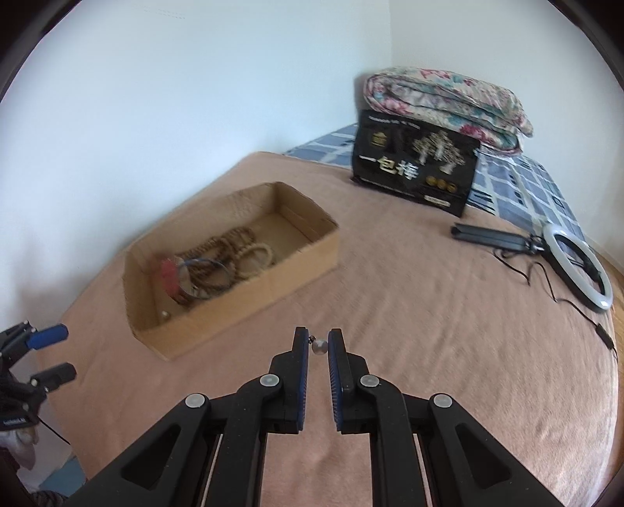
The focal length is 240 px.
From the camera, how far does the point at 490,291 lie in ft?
0.87

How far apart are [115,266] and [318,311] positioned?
39.0cm

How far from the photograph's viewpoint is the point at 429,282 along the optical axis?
0.935ft

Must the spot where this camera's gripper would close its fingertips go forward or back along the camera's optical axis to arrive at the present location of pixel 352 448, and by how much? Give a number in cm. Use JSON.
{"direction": "forward", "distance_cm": 3.5}

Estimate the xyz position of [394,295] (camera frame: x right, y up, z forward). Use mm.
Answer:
(97, -29, 276)

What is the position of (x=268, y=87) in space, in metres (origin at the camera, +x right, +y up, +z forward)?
(-0.124, 0.503, 0.511)

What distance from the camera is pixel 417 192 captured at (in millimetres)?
395

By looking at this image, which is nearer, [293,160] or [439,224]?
[439,224]

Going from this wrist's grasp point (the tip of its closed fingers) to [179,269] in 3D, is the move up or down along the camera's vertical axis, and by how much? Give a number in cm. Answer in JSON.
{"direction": "up", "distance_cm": 3.8}

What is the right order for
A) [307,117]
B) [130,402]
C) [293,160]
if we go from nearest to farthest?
[130,402] → [293,160] → [307,117]

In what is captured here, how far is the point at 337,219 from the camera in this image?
383 mm

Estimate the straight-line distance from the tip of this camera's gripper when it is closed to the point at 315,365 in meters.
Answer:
0.11

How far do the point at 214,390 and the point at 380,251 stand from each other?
0.27m

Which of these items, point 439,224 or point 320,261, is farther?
point 439,224

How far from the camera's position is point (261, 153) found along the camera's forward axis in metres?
0.57

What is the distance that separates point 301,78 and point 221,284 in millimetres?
694

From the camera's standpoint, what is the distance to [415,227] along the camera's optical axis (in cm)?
36.4

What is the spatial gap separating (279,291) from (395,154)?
1.064 ft

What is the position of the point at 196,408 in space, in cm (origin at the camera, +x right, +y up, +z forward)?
(-3.7, -4.4, 6.1)

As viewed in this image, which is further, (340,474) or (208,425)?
(340,474)

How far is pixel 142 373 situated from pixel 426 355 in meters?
0.32

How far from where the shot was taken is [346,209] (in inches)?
15.88

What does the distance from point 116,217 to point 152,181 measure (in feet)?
0.35

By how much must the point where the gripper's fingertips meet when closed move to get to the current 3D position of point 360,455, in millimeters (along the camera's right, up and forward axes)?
(39, -123, 30)

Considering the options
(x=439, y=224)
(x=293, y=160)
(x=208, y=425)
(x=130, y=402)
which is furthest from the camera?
(x=293, y=160)

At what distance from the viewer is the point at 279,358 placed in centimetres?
9.4

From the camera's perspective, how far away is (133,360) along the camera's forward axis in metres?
0.22
